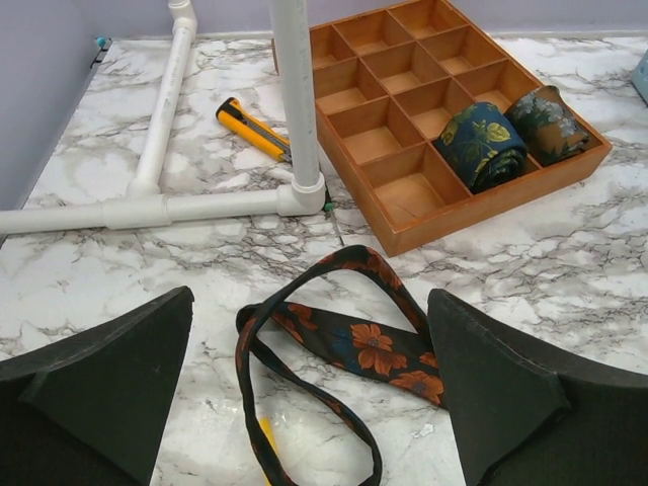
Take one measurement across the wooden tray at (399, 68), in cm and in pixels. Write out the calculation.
Physical span ~ 26.7 cm
Edges: (327, 153), (527, 71)
Span in pixels = sqrt((527 - 327)**2 + (153 - 71)**2) = 216 px
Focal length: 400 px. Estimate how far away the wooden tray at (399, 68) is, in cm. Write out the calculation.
Distance = focal length * physical span / span in pixels = 400 * 26.7 / 216 = 49.4 cm
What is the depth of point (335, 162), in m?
0.456
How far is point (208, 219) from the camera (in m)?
0.440
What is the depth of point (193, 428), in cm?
32.9
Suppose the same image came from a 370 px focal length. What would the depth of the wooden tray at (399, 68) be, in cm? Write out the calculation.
Distance = focal length * physical span / span in pixels = 370 * 26.7 / 216 = 45.7 cm
